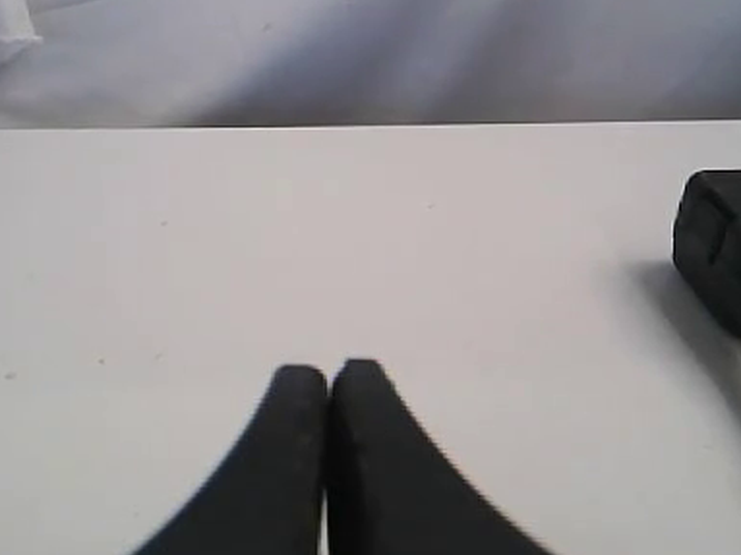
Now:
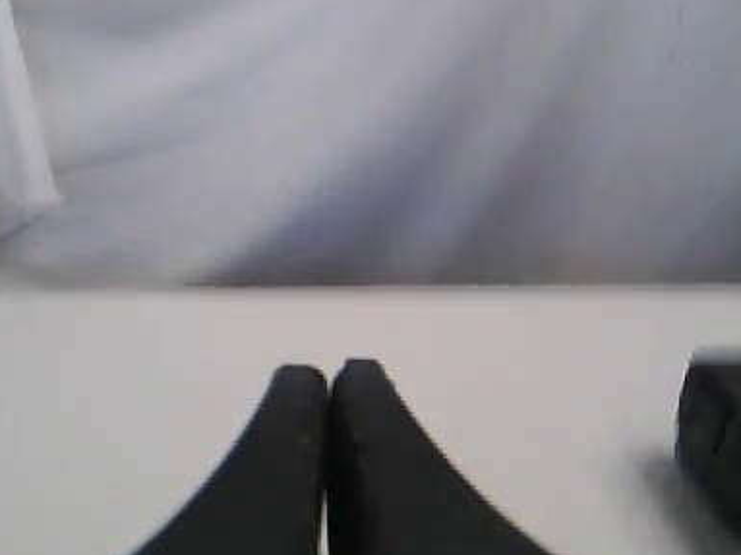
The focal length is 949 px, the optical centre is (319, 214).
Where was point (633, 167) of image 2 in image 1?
[632, 0]
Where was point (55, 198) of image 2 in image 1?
[33, 36]
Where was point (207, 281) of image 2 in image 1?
[193, 121]
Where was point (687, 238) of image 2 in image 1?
[683, 75]
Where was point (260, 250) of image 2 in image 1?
[248, 90]
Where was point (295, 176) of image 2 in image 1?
[282, 12]
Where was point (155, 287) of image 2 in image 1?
[142, 129]
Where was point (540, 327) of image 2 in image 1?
[535, 155]
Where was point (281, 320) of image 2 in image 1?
[272, 151]
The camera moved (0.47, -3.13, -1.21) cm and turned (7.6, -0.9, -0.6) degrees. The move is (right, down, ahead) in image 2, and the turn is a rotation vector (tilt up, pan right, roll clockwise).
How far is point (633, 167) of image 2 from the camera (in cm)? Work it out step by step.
Same point in image 1: (632, 0)
Lens distortion: small
Corrected for the turn = (632, 0) rotated by (-7.6, 0.9, 0.6) degrees = (644, 132)
Disparity in y = 132 - 167 = -35 px
Pixels from centre = 132 - 214 = -82 px
Depth = (focal length * move down - pixels from centre * move ahead) / disparity = (949 * (-3.13) - (-82) * (-1.21)) / (-35) = (-2970.37 - 99.22) / (-35) = -3069.59 / (-35) = 87.7 cm
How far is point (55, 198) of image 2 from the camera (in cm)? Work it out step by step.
Same point in image 1: (33, 36)
Lens distortion: small
Corrected for the turn = (33, 36) rotated by (-7.6, 0.9, 0.6) degrees = (55, 162)
Disparity in y = 162 - 198 = -36 px
Pixels from centre = 162 - 214 = -52 px
Depth = (focal length * move down - pixels from centre * move ahead) / disparity = (949 * (-3.13) - (-52) * (-1.21)) / (-36) = (-2970.37 - 62.92) / (-36) = -3033.29 / (-36) = 84.3 cm
